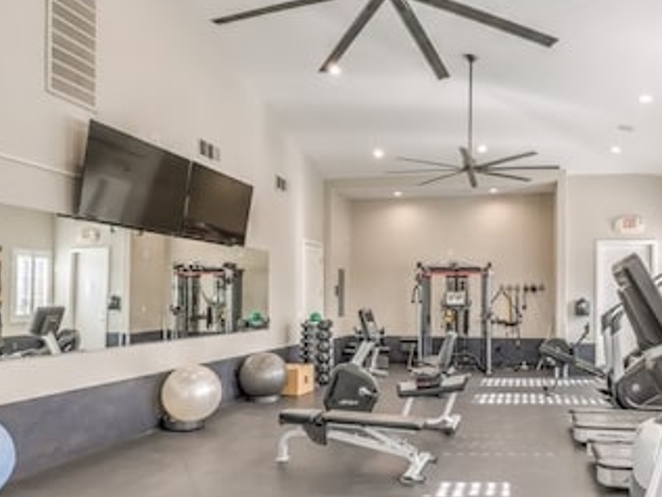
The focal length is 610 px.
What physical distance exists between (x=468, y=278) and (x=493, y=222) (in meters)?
1.24

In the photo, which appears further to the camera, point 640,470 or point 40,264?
point 40,264

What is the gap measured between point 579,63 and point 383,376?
5650 millimetres

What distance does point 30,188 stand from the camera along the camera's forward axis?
4.77m

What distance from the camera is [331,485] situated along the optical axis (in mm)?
4202

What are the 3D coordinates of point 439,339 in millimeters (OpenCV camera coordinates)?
(2164, 1791, 11660)

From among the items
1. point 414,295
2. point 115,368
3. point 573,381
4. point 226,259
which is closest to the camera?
point 115,368

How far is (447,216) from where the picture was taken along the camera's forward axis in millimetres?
11937

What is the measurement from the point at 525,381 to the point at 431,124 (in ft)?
13.8

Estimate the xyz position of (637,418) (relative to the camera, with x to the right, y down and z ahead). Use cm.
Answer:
(313, 173, 577)

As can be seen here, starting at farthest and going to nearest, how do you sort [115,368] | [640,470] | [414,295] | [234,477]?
[414,295]
[115,368]
[234,477]
[640,470]

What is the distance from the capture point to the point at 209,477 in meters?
4.47

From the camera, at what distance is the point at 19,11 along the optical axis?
4701mm

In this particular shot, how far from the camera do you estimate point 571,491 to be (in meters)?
3.86

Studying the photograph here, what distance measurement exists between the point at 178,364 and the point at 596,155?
6.74 meters

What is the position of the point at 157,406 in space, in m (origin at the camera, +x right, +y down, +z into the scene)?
(-1.63, 1.53, 6.04)

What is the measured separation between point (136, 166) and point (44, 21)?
1.25m

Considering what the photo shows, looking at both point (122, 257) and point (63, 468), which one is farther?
point (122, 257)

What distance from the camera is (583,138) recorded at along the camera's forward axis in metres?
8.29

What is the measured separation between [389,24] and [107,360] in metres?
3.96

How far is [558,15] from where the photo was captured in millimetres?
5040

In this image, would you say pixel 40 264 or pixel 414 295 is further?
pixel 414 295

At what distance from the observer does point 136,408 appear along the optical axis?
18.9 ft
